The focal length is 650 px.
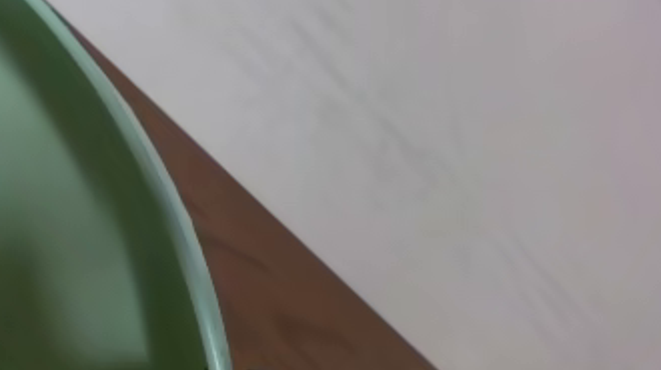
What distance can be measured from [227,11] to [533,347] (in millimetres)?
434

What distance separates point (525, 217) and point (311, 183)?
0.595 feet

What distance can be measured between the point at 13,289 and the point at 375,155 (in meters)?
0.465

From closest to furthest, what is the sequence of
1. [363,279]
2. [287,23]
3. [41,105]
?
[41,105]
[287,23]
[363,279]

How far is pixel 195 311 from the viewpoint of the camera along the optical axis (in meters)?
0.092

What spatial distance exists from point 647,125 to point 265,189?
30.2cm

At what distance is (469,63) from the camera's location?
0.504m

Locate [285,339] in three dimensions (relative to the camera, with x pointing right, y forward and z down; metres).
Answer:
(-0.038, 0.537, 0.127)

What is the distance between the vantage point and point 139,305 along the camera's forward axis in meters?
0.097

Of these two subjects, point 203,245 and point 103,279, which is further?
point 203,245

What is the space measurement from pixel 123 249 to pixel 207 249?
1.397ft

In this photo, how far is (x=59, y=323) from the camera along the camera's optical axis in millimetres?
101

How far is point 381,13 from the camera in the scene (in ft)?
1.597

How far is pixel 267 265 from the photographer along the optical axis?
56.9 centimetres

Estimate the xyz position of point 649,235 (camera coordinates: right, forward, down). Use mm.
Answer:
(256, 577, 41)

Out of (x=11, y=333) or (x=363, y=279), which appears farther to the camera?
(x=363, y=279)

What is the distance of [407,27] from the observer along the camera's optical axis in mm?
492

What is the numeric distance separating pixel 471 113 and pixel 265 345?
9.55 inches

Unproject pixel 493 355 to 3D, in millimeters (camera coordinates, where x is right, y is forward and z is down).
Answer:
(158, 679, 170)

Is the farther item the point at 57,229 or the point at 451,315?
the point at 451,315

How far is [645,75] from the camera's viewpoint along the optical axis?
0.502 m

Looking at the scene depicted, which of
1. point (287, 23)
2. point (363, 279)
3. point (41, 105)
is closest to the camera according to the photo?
point (41, 105)

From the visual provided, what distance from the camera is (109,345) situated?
9.9cm
